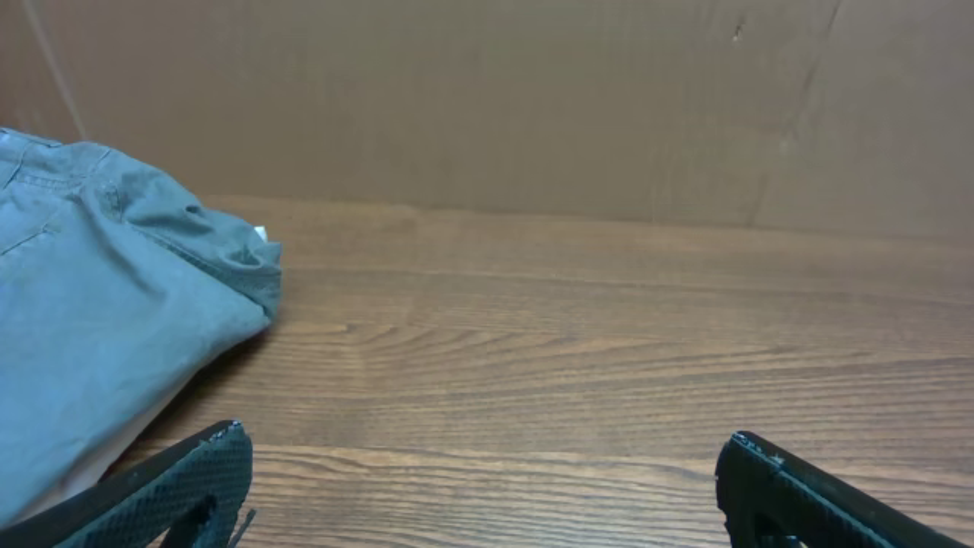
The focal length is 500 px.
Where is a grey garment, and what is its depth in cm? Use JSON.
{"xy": [140, 274], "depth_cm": 29.2}
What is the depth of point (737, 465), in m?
0.090
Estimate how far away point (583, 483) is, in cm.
28.5
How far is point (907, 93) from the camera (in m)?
0.553
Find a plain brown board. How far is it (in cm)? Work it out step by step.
Location: (606, 108)
Edges: (79, 112), (795, 112)
Span in the image = 795 - 79 = 716 px
True span: about 80.5 cm
Depth = focal length * true span / span in the image = 500 * 80.5 / 716 = 56.2 cm
